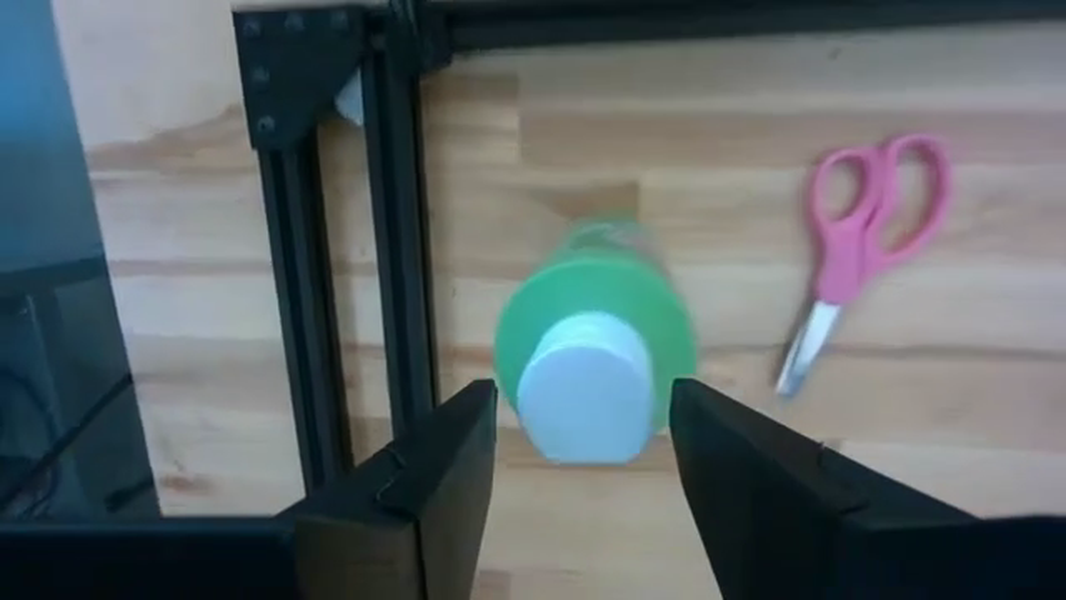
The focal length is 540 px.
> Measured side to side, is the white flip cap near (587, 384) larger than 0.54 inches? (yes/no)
yes
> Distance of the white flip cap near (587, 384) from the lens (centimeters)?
11
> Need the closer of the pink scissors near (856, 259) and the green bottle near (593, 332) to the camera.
green bottle
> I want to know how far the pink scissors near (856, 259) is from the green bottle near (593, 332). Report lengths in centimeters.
18
